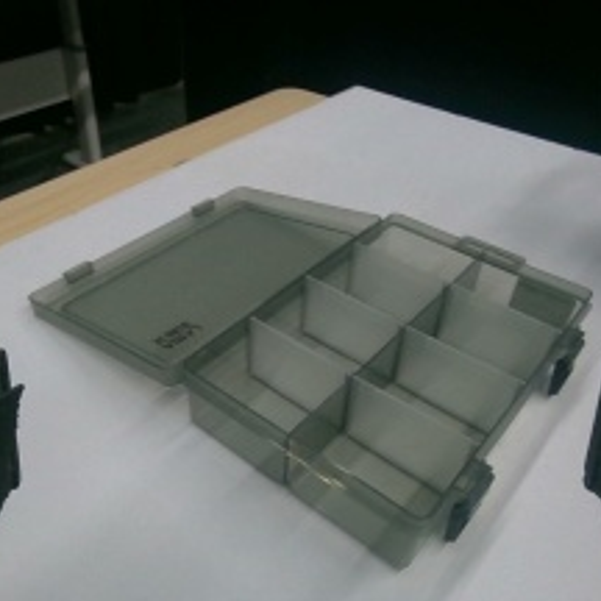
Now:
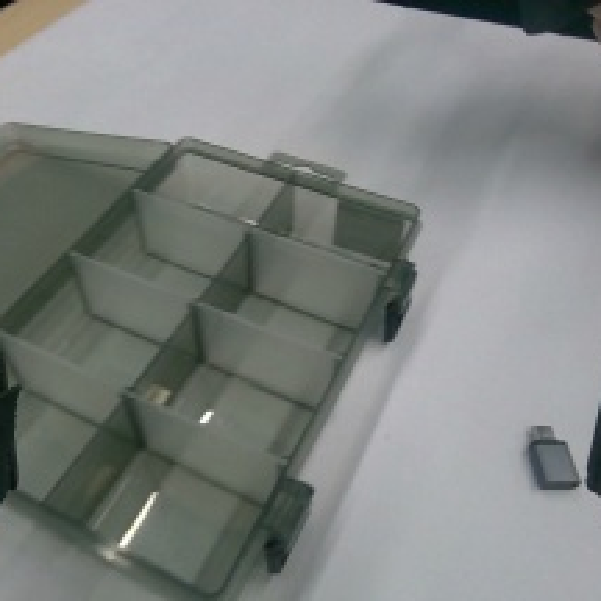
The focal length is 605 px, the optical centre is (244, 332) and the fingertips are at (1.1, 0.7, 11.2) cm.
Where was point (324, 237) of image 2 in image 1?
[503, 304]
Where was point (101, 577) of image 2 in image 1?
[304, 516]
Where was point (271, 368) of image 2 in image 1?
[453, 392]
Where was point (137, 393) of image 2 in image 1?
[359, 377]
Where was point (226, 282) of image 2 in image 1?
[424, 320]
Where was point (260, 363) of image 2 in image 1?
[445, 386]
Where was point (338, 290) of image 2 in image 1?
[513, 346]
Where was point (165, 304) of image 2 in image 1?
[376, 325]
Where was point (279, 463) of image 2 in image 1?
[472, 444]
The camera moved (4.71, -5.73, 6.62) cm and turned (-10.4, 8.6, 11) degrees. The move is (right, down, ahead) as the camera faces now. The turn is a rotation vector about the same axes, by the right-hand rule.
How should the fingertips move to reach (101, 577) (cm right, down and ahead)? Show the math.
In image 1: (304, 516)
Lens distortion: small
Corrected for the turn = (304, 516) rotated by (10.4, -8.6, -11) degrees = (235, 395)
Shift in y = 395 - 577 = -182 px
Pixels from centre = 395 - 332 = 63 px
Depth = (focal length * move down - pixels from centre * move ahead) / shift = (605 * (-5.73) - 63 * 6.62) / (-182) = (-3466.65 - 417.06) / (-182) = -3883.71 / (-182) = 21.3 cm
Right of the camera = (x - centre x) * depth / focal length = (101 - 244) * 21.3 / 605 = -5.0 cm
Down from the camera = (y - centre y) * depth / focal length = (577 - 332) * 21.3 / 605 = 8.6 cm
Offset = (right, down, depth) - fingertips = (-5.0, 8.6, 21.3) - (1.1, 0.7, 11.2) = (-6.1, 7.9, 10.1) cm
Is that point where the fingertips would close? no
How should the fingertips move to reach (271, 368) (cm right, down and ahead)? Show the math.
In image 1: (453, 392)
Lens distortion: small
Corrected for the turn = (453, 392) rotated by (10.4, -8.6, -11) degrees = (353, 251)
Shift in y = 251 - 368 = -117 px
Pixels from centre = 251 - 332 = -81 px
Depth = (focal length * move down - pixels from centre * move ahead) / shift = (605 * (-5.73) - (-81) * 6.62) / (-117) = (-3466.65 - (-536.22)) / (-117) = -2930.43 / (-117) = 25.0 cm
Right of the camera = (x - centre x) * depth / focal length = (271 - 244) * 25.0 / 605 = 1.1 cm
Down from the camera = (y - centre y) * depth / focal length = (368 - 332) * 25.0 / 605 = 1.5 cm
Offset = (right, down, depth) - fingertips = (1.1, 1.5, 25.0) - (1.1, 0.7, 11.2) = (0.0, 0.8, 13.8) cm
Is that point where the fingertips would close? no
